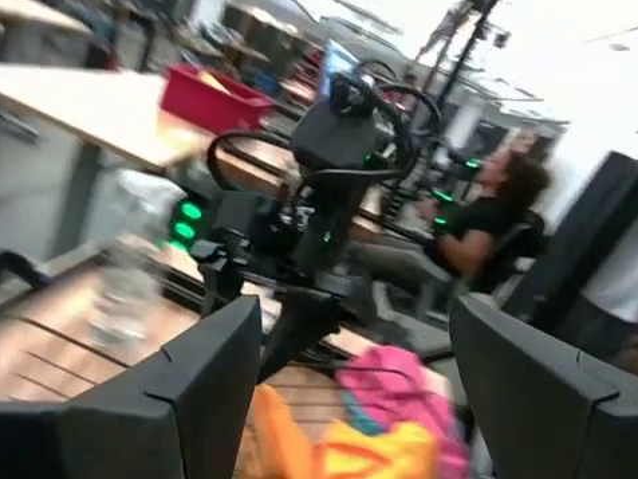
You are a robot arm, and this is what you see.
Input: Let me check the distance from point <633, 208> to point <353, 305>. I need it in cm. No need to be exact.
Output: Roughly 54 cm.
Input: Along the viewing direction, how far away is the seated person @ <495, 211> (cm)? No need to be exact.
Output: Roughly 210 cm.
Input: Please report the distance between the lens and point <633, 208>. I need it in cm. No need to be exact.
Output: Roughly 63 cm.
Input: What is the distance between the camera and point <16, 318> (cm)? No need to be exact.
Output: Roughly 60 cm.
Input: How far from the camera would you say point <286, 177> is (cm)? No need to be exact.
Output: Roughly 194 cm.
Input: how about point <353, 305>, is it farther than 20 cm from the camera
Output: Yep.
